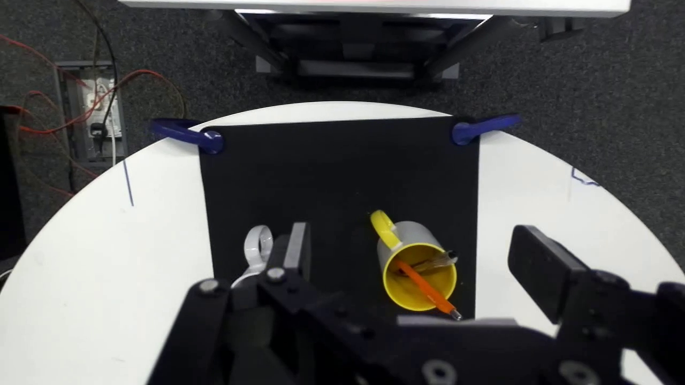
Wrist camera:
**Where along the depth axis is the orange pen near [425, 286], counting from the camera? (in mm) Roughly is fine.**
442 millimetres

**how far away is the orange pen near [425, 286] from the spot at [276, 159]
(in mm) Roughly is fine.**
242 millimetres

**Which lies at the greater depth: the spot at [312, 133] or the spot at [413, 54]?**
the spot at [413, 54]

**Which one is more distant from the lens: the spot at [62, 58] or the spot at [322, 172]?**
the spot at [62, 58]

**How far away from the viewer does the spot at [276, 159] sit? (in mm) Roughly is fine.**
505 millimetres

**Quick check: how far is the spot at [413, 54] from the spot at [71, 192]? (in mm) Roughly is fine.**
1444 millimetres

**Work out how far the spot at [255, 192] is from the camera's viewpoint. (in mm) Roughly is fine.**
514 millimetres

